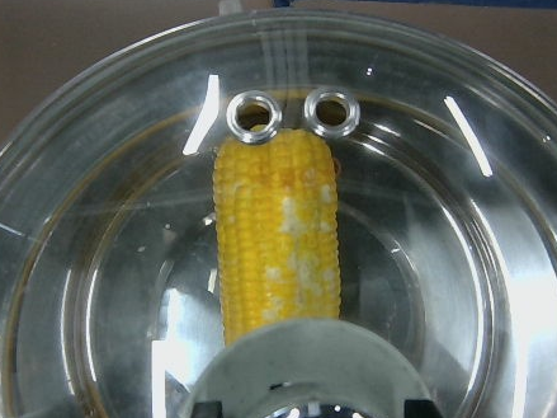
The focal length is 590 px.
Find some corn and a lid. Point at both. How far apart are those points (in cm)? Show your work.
Corn: at (279, 234), depth ≈ 22.9 cm
Lid: at (495, 297), depth ≈ 22.5 cm
Offset across the image ≈ 8.6 cm
Depth offset = 22.9 - 22.5 = 0.4 cm
Distance = sqrt(offset across the image^2 + depth offset^2) = sqrt(8.6^2 + 0.4^2) = 8.6 cm
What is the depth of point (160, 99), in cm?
19.3
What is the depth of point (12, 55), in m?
0.318
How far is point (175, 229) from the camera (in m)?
0.241
